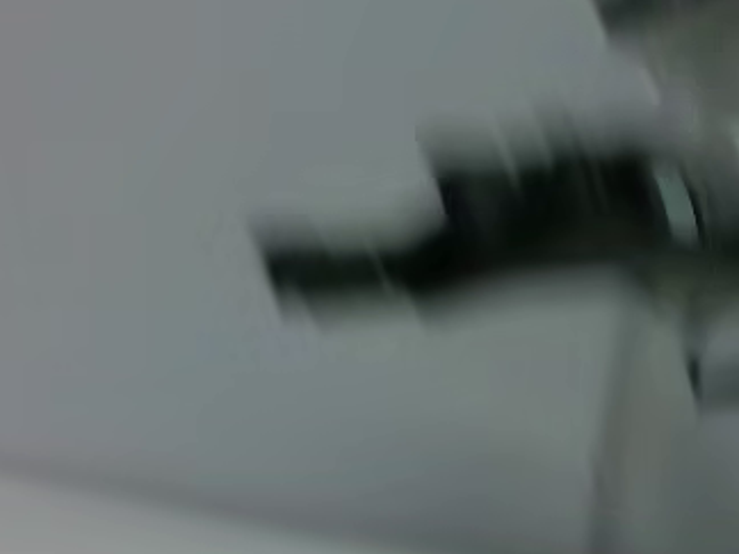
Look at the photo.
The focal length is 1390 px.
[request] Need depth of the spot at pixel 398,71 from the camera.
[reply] About 0.782 m.
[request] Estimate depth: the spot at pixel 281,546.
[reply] About 0.785 m.
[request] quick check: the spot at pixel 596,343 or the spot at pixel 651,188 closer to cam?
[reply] The spot at pixel 651,188.
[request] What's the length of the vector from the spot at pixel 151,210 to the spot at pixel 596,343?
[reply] About 0.267 m.
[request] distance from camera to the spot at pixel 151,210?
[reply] About 0.809 m.
